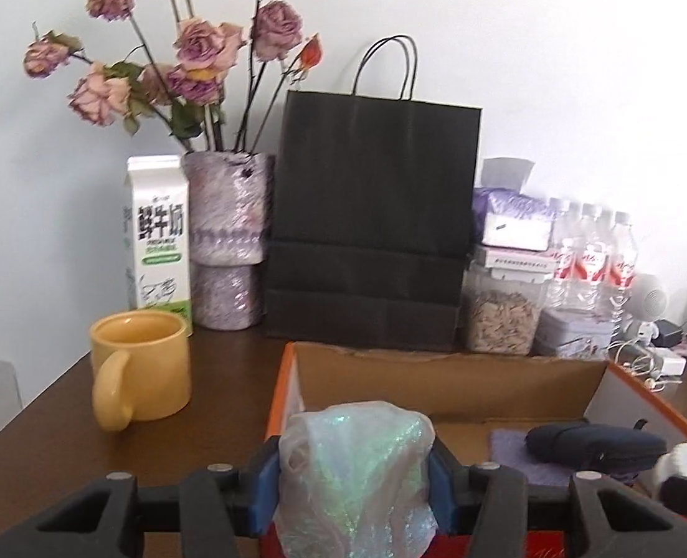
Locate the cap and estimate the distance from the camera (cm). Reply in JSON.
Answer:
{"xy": [685, 466], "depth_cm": 16.3}

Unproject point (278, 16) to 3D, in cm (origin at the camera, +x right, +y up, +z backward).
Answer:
(-7.4, 30.0, -46.6)

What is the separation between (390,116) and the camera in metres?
0.57

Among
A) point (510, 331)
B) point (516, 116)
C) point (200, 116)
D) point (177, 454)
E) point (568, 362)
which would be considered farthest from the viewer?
point (516, 116)

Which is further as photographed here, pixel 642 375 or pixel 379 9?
pixel 379 9

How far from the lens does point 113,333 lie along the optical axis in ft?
1.35

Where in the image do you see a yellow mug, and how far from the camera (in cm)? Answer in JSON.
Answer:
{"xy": [140, 366], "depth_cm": 36.4}

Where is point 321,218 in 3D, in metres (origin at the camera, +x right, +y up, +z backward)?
(-0.029, 0.078, -0.593)

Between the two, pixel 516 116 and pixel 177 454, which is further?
pixel 516 116

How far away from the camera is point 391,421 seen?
131 mm

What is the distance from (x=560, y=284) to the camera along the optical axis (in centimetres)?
66.0

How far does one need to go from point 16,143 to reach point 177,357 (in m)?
0.61

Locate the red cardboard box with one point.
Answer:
(641, 382)

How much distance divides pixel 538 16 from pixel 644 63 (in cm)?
21.1

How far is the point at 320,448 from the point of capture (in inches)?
4.76

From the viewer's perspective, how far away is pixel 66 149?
0.67m

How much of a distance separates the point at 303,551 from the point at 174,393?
314 mm

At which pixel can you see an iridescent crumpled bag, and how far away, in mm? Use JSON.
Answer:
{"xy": [354, 477], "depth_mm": 117}

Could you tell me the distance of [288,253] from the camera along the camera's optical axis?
1.975 ft

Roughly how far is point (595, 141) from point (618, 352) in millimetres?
341

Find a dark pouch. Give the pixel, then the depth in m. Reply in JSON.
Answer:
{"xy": [595, 444], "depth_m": 0.259}

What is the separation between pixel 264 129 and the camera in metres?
0.64
